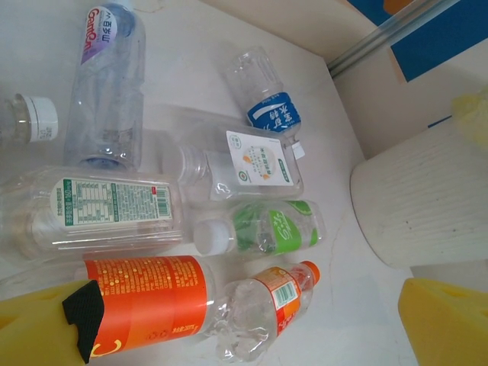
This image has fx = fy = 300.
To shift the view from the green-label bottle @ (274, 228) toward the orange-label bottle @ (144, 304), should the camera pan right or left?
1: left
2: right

1

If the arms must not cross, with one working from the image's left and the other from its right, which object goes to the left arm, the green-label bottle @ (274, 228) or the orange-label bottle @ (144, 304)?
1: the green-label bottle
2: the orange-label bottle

2

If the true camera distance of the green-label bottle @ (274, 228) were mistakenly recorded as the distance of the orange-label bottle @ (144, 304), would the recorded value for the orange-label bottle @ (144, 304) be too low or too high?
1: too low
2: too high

2

